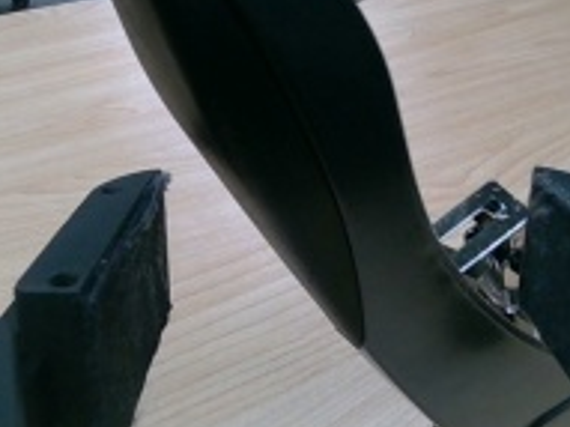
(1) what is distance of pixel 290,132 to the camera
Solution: 69 millimeters
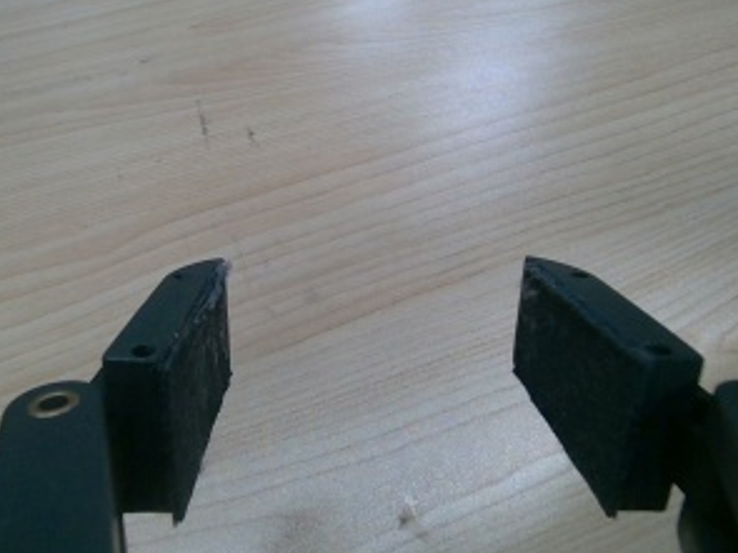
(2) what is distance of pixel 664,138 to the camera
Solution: 249 millimeters
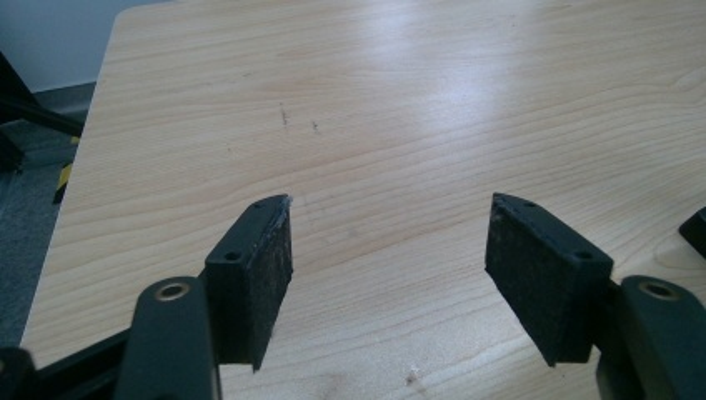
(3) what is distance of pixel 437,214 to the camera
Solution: 211 millimeters
